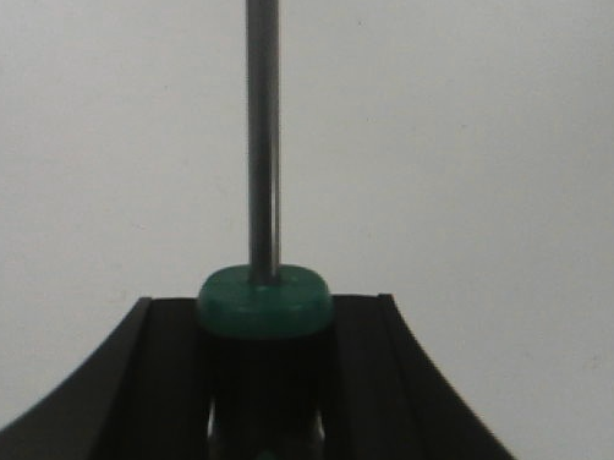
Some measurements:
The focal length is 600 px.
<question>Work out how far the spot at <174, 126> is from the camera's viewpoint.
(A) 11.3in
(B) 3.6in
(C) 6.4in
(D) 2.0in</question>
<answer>A</answer>
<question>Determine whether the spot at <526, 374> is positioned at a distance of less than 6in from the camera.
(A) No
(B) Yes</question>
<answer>A</answer>
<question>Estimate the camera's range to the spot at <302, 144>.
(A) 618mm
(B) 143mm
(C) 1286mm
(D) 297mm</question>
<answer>D</answer>
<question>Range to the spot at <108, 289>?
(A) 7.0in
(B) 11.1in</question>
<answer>B</answer>
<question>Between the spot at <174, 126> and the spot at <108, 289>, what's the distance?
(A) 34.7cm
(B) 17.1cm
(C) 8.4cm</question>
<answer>C</answer>
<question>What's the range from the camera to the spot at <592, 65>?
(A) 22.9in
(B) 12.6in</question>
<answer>B</answer>
